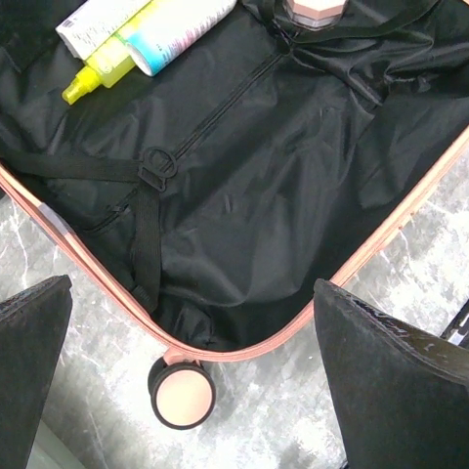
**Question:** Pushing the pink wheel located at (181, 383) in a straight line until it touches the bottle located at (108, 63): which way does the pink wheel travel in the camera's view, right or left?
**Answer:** left

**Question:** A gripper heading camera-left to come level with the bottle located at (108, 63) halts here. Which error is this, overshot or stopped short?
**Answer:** stopped short

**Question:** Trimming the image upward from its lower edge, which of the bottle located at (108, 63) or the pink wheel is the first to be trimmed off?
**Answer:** the pink wheel

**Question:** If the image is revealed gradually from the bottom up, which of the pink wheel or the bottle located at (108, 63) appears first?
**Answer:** the pink wheel

